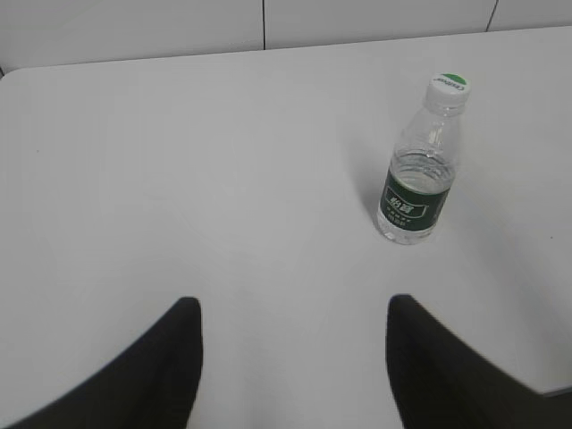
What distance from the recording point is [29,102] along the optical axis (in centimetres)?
63.4

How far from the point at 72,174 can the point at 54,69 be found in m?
0.27

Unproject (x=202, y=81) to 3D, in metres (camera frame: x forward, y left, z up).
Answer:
(0.670, 0.127, 0.180)

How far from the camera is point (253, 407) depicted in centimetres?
34.4

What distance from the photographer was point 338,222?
1.549 feet

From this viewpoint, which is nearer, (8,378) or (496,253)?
(8,378)

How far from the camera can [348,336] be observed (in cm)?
38.2

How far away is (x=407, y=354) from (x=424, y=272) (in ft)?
1.18

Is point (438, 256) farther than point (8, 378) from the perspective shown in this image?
Yes

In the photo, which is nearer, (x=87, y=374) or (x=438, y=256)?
(x=87, y=374)

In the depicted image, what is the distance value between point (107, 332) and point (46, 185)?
221 mm

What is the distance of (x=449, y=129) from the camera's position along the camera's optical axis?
0.36 metres

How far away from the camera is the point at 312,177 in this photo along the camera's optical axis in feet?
1.71

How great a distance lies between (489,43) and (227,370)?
673 millimetres

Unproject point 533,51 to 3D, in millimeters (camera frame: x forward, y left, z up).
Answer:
(719, -400, 241)

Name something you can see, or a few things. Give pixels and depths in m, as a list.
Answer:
- bottle [416,183]: 0.383 m

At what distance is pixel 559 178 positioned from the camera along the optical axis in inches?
20.31

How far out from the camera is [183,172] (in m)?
0.53
